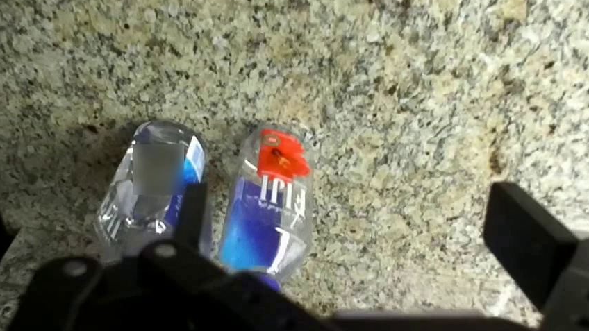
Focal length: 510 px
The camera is 0.38 m above the counter.
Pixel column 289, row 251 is 0.13 m above the counter.
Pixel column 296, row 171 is 0.06 m above the counter.
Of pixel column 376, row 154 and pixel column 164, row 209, pixel column 376, row 154 is lower.
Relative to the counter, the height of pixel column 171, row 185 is 0.09 m.
